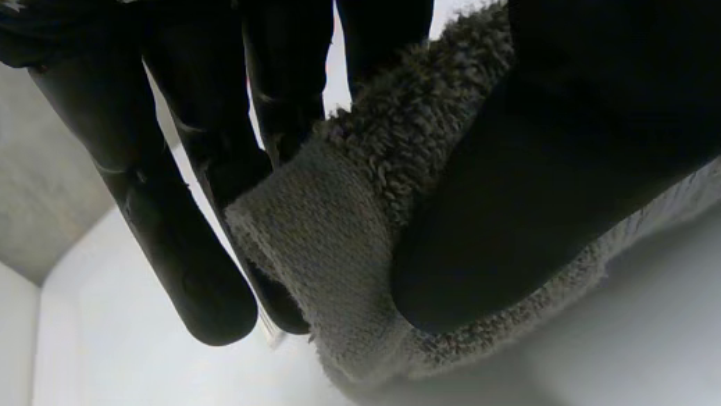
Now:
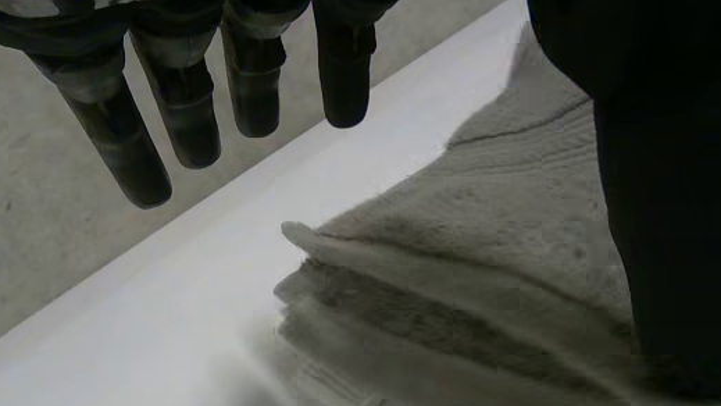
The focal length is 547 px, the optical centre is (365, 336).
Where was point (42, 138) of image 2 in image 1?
out of view
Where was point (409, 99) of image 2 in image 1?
out of view
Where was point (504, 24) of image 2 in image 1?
out of view
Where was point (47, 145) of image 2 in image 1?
out of view
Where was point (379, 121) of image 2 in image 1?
out of view
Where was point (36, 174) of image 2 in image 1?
out of view
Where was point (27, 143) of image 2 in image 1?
out of view
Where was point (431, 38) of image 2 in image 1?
out of view
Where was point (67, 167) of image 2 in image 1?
out of view
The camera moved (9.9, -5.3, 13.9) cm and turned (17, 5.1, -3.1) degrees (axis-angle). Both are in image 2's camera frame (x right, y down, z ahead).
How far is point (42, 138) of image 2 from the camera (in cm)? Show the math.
Match in image 1: out of view, so can't triangulate
Estimated depth ≈ 54.9 cm
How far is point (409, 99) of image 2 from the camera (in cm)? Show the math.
Match in image 1: out of view, so can't triangulate
Estimated depth ≈ 60.0 cm
